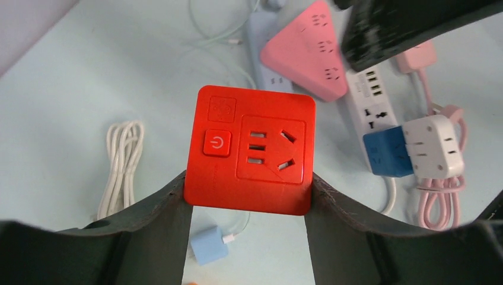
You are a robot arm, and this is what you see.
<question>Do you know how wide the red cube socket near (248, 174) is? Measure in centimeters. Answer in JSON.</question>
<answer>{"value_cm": 5.7}</answer>
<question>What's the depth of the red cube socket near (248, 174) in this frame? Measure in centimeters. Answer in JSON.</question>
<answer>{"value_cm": 11.5}</answer>
